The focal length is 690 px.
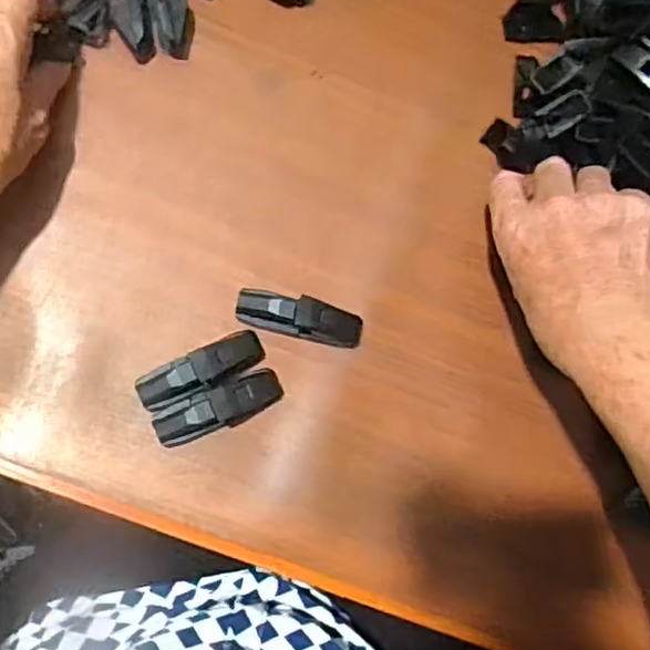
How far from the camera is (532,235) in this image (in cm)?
37.3

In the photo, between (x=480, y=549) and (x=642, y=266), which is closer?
(x=642, y=266)

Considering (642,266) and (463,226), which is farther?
(463,226)

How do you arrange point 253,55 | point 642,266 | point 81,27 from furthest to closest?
point 253,55, point 81,27, point 642,266

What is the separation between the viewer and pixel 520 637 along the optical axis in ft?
1.333

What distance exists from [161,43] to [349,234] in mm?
163

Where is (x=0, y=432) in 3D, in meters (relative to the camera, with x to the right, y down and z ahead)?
(-0.178, 0.059, 0.362)

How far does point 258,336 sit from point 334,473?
0.304 feet

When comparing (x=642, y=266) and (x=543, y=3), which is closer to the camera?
(x=642, y=266)

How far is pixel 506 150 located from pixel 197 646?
0.363 meters

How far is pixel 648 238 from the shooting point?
1.171 feet

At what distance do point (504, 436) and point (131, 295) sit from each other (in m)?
0.239

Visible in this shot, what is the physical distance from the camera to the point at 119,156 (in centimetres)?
40.5

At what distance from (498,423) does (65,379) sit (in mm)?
258

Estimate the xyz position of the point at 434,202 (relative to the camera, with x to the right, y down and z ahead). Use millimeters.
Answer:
(67, -76, 439)

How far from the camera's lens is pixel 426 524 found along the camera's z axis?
0.412 m

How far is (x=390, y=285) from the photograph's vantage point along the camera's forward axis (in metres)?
0.426

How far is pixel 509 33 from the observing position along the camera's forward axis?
1.566 feet

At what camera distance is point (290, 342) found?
41.1 cm

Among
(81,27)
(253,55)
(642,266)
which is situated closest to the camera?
(642,266)

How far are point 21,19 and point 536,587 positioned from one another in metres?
0.423

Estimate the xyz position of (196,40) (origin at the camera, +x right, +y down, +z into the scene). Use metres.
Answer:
(-0.081, -0.178, 0.432)

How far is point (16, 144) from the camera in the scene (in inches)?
13.41
